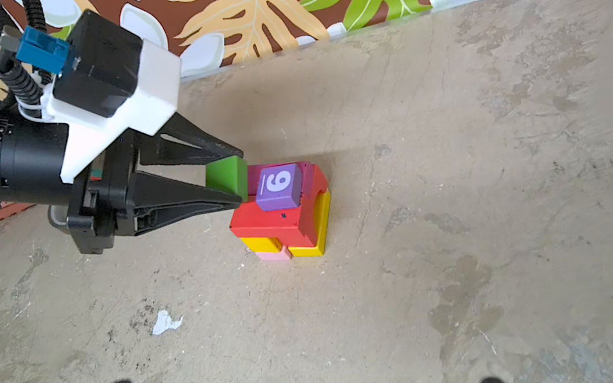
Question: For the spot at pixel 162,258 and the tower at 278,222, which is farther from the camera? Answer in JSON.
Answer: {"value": "spot at pixel 162,258"}

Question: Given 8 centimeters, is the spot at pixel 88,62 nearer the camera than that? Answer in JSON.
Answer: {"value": false}

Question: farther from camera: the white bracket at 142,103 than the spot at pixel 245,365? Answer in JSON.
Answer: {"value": false}

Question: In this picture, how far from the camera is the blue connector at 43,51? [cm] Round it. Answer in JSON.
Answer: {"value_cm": 16}

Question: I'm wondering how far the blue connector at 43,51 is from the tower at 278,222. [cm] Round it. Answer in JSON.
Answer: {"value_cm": 18}

